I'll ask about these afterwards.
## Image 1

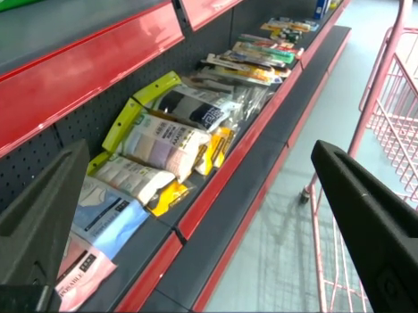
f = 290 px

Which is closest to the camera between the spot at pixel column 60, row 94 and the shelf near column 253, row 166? The spot at pixel column 60, row 94.
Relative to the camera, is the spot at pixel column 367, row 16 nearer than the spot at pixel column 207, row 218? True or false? False.
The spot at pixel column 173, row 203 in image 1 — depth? 615mm.
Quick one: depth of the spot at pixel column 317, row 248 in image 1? 1007mm.
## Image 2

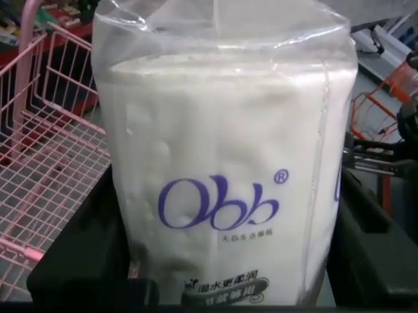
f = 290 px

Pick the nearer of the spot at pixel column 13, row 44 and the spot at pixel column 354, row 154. The spot at pixel column 13, row 44.
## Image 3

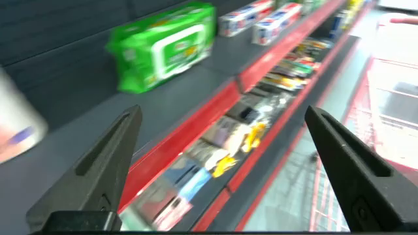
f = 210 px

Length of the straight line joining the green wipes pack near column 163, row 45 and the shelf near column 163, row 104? 96mm.
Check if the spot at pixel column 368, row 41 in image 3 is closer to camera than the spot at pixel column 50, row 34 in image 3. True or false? False.
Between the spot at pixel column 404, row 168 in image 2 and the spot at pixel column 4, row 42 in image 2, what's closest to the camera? The spot at pixel column 4, row 42 in image 2.
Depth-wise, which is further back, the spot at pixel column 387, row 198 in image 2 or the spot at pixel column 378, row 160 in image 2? The spot at pixel column 387, row 198 in image 2.
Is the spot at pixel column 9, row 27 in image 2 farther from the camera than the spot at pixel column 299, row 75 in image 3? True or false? False.
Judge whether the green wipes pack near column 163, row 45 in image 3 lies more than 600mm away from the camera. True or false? False.
